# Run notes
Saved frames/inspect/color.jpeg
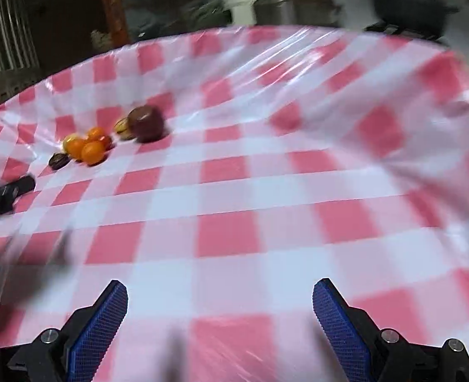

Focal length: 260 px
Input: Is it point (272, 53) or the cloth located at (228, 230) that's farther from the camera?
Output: point (272, 53)
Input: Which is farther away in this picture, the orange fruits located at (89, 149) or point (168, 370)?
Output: the orange fruits located at (89, 149)
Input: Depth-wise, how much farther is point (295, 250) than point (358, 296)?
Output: 4.3 centimeters
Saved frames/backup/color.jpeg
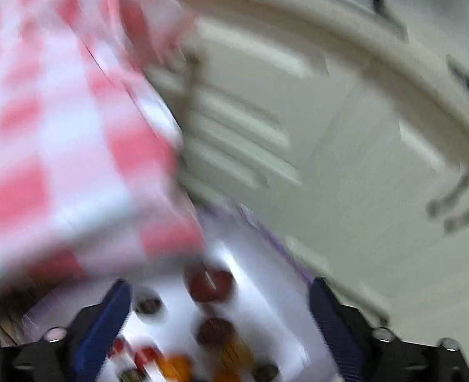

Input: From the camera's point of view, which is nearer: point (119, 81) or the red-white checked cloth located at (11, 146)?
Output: the red-white checked cloth located at (11, 146)
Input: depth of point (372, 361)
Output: 5.8 centimeters
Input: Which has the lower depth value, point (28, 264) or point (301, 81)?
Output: point (28, 264)
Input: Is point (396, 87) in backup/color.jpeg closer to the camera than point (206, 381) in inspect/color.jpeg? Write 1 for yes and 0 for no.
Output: 0
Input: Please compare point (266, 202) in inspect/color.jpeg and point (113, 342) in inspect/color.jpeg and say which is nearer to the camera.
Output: point (113, 342) in inspect/color.jpeg
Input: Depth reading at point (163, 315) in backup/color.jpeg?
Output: 32.9 centimeters
